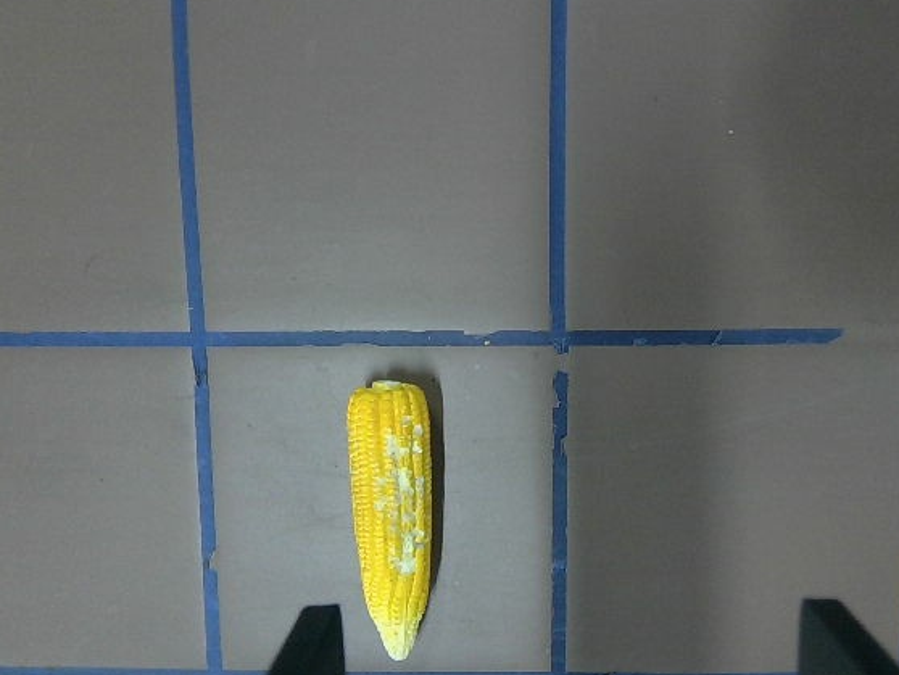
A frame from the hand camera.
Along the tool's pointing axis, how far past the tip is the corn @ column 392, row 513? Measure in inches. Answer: 11.4 inches
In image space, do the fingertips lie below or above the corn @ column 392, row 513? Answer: below
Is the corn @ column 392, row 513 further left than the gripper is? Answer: yes
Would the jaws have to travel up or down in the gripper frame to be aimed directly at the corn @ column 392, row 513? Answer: down
